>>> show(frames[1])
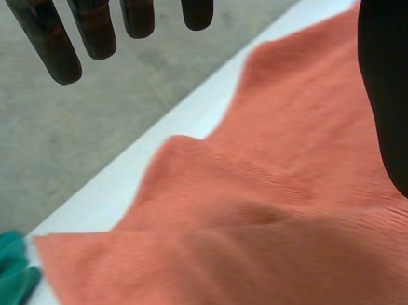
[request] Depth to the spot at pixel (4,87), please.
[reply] roughly 61.6 cm
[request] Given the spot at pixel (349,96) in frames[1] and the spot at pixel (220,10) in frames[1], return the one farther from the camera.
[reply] the spot at pixel (220,10) in frames[1]
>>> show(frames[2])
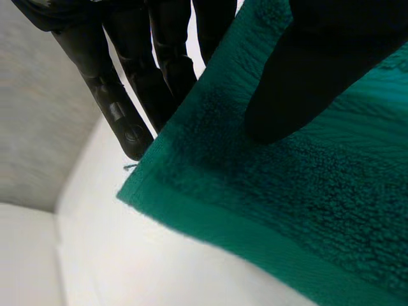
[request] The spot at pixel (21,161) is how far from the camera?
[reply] roughly 56.4 cm
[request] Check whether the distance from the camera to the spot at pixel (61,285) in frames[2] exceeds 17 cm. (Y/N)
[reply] Y
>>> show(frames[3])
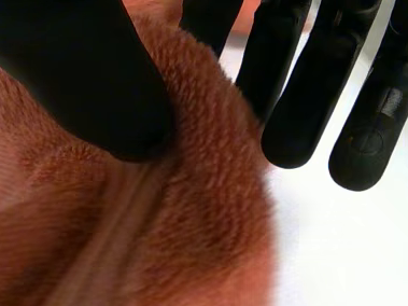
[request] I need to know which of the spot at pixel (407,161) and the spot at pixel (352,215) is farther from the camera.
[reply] the spot at pixel (407,161)
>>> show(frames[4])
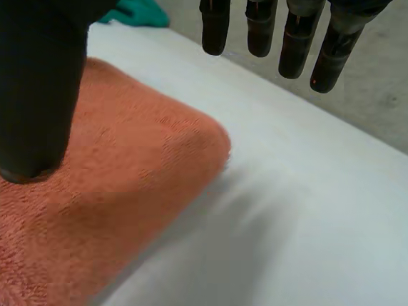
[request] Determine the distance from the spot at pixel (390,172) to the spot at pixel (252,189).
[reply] roughly 27.9 cm
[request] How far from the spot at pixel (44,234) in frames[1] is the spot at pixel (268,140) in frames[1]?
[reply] roughly 42.9 cm
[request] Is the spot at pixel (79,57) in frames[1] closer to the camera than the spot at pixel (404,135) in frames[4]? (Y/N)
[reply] N
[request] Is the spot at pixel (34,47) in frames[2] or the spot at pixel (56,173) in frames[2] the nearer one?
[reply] the spot at pixel (34,47) in frames[2]
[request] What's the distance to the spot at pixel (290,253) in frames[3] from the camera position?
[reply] roughly 21.3 cm
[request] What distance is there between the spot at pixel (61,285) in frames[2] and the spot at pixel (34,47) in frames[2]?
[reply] roughly 46.7 cm
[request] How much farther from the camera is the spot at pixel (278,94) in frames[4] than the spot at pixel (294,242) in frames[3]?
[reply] 36.9 cm
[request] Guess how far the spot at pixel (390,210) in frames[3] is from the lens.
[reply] roughly 30.9 cm
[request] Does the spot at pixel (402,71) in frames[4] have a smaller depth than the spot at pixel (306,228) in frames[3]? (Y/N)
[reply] N
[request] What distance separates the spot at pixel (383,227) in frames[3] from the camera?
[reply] roughly 28.4 cm
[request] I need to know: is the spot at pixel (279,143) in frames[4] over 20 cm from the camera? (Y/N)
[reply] Y
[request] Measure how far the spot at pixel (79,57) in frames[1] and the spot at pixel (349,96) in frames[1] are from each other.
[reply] roughly 48.2 cm
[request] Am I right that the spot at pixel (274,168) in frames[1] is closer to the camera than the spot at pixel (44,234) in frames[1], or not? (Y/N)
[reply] Y
